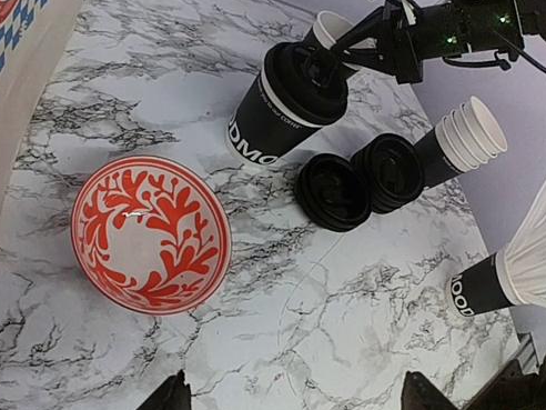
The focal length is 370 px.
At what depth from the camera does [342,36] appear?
42.3 centimetres

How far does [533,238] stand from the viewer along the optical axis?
38.7 centimetres

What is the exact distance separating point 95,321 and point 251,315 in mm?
133

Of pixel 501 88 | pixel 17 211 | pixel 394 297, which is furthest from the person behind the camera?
pixel 501 88

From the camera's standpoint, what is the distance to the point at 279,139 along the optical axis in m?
0.34

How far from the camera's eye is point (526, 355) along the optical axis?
0.57m

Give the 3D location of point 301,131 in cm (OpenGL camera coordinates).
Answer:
(2.5, 6.5, -33.0)

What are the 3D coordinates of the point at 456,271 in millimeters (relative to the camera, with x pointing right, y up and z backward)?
(286, -105, -531)

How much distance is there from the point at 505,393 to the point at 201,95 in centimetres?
58.9

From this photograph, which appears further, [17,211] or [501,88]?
[501,88]

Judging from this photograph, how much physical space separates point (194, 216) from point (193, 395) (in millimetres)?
140

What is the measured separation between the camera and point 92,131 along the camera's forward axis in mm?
309

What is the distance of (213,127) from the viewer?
390 millimetres

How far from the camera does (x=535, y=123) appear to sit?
59.9 centimetres

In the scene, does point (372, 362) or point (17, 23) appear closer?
point (17, 23)

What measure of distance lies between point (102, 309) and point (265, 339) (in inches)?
5.56

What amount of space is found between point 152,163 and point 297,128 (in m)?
0.13

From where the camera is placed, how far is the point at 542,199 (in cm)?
36.3

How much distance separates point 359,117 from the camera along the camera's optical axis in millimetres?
561

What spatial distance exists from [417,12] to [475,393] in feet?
1.64

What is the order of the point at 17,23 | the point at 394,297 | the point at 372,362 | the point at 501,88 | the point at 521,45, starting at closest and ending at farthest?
the point at 17,23 < the point at 521,45 < the point at 372,362 < the point at 394,297 < the point at 501,88

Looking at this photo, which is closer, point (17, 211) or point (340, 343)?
point (17, 211)

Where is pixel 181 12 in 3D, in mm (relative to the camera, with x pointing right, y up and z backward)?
(-125, 255, -446)
